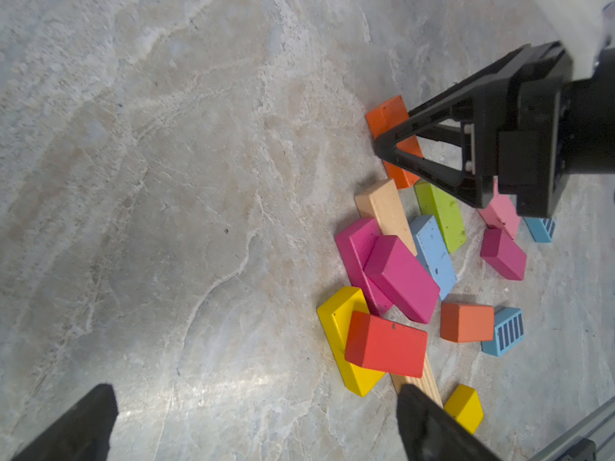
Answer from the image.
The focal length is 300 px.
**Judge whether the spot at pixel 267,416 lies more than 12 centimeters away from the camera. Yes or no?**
yes

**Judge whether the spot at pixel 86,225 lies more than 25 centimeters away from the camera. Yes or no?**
no

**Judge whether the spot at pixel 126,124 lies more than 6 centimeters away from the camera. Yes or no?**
yes

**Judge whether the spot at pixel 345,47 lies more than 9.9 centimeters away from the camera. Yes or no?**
yes

